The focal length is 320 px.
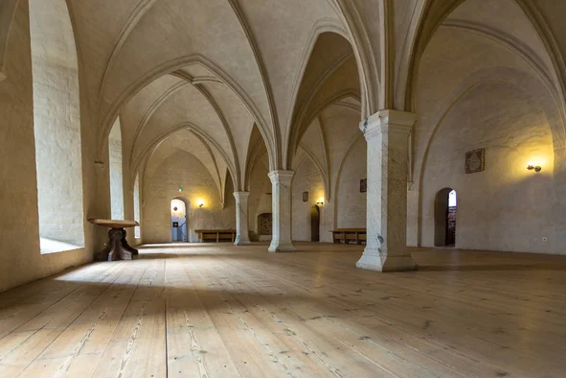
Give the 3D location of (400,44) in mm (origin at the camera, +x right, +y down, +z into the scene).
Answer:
(2088, -2555, 5745)

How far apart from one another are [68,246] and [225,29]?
6871 mm

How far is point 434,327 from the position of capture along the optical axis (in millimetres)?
2421

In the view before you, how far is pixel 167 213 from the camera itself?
20.3 metres

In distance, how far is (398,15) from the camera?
18.5ft

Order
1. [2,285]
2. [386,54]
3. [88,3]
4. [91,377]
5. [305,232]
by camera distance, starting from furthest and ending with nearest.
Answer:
[305,232], [88,3], [386,54], [2,285], [91,377]

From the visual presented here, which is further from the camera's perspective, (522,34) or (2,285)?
(522,34)

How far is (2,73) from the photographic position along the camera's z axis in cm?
338

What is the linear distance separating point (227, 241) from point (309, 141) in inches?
337

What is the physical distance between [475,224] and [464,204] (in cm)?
79

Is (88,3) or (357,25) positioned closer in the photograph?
(357,25)

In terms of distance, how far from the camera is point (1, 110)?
4090mm

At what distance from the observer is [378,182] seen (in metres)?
5.70

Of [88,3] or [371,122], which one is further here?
[88,3]

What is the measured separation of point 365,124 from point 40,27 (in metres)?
6.75

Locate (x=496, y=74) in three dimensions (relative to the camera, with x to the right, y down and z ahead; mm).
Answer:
(6693, -3586, 10142)

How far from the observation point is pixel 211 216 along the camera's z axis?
21.2 m

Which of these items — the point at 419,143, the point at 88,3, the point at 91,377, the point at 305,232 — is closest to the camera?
the point at 91,377

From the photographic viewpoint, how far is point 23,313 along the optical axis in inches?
116

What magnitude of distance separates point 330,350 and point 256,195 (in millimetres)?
20530

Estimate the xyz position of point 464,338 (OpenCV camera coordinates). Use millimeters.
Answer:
(1225, 1008, 2192)

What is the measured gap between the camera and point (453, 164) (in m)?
12.0

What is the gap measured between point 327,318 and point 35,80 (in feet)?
24.5
